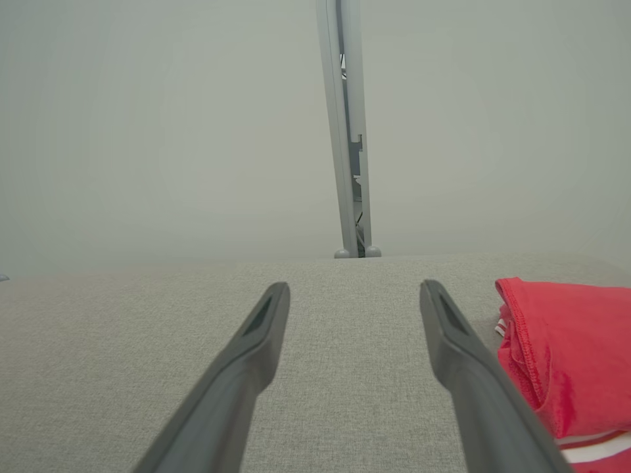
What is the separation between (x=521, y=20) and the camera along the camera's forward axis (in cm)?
57.5

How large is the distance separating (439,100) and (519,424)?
2.315ft

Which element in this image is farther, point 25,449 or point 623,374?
point 25,449

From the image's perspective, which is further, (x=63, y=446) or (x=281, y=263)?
(x=281, y=263)

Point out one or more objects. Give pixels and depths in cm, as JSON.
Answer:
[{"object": "garment", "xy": [620, 360], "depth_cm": 19.2}]

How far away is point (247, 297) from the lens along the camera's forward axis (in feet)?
1.365

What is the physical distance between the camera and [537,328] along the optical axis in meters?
0.221

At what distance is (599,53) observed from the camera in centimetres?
56.6

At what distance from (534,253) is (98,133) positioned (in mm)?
910

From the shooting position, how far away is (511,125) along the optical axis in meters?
0.643

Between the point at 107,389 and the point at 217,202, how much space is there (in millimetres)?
556

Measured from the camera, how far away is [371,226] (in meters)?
0.786

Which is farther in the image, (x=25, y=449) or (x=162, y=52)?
(x=162, y=52)

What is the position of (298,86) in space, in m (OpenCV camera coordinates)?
(-0.034, -0.305, 0.691)

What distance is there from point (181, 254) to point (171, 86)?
395 mm

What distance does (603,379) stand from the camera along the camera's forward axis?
0.184 metres

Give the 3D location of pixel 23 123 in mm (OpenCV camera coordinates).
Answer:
(-661, -256, 804)

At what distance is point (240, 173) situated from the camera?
0.779 m
